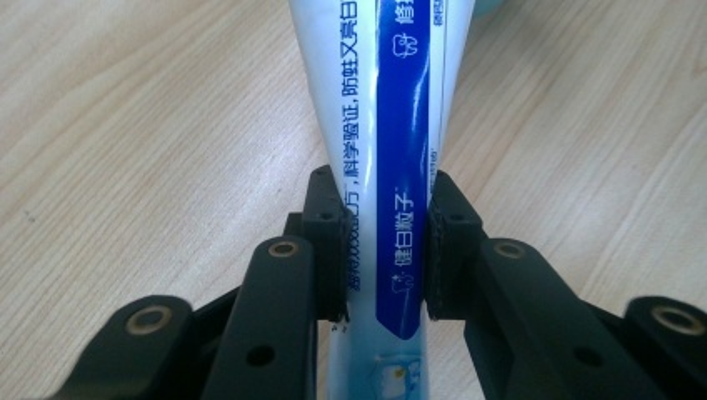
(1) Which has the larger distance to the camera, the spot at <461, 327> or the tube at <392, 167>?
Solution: the spot at <461, 327>
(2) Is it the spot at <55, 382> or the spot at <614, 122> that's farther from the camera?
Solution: the spot at <614, 122>
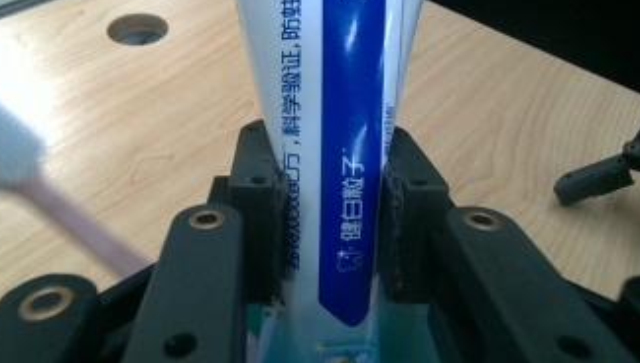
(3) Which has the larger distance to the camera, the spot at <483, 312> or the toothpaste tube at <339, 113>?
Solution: the toothpaste tube at <339, 113>
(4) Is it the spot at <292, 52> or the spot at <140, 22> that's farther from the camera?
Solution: the spot at <140, 22>
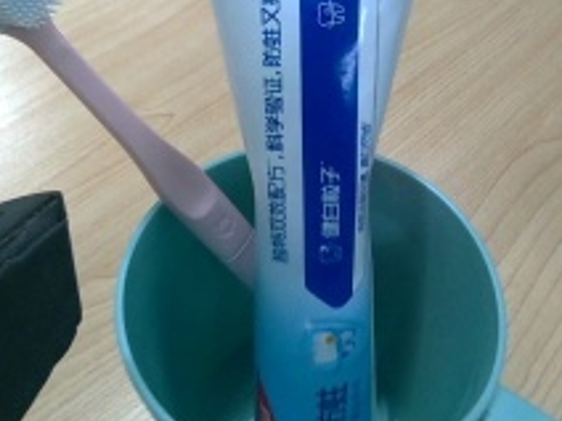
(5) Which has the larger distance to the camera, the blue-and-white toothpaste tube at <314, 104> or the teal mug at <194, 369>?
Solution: the teal mug
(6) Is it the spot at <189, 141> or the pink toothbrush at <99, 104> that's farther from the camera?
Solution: the spot at <189, 141>
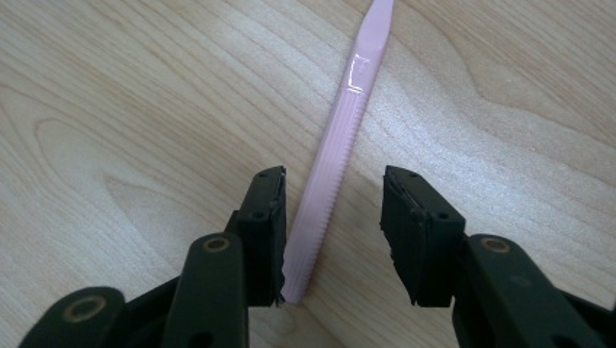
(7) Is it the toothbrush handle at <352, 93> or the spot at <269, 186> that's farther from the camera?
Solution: the toothbrush handle at <352, 93>
